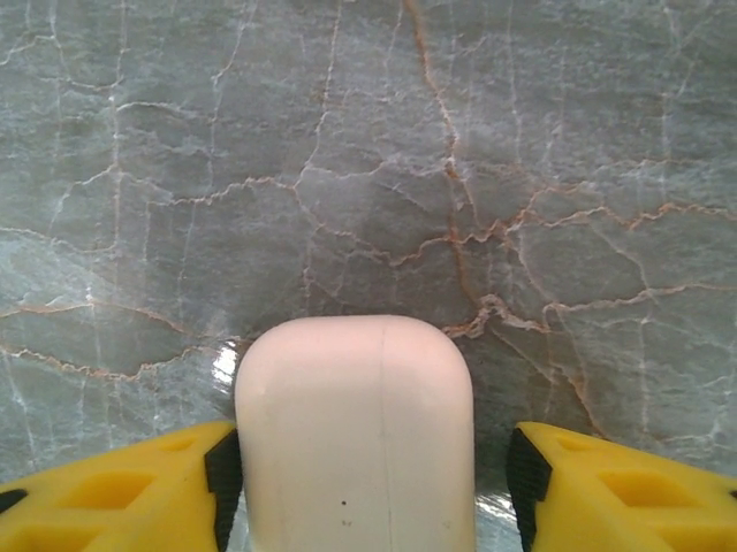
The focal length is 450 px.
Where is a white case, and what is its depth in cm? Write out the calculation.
Position in the image: (354, 405)
Edges: (240, 434), (472, 434)
Span in the image = 472 - 240 = 232 px
Physical span ≈ 4.3 cm
Depth = focal length × physical span / span in the image = 450 × 4.3 / 232 = 8.3 cm
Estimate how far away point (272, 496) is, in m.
0.08
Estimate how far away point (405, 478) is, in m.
0.08
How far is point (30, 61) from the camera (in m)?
0.10
